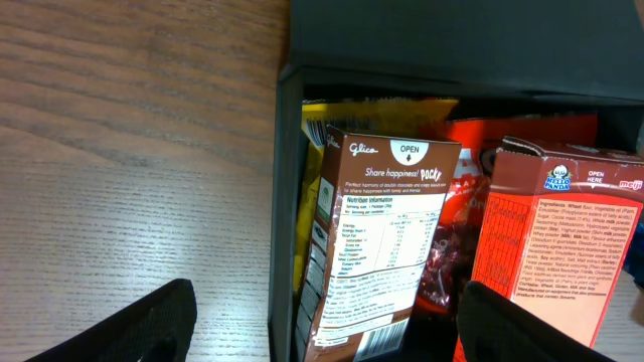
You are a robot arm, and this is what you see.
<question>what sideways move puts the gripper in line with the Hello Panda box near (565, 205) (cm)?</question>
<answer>right: 12.5 centimeters</answer>
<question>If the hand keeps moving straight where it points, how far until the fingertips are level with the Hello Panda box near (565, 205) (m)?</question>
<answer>0.074 meters</answer>
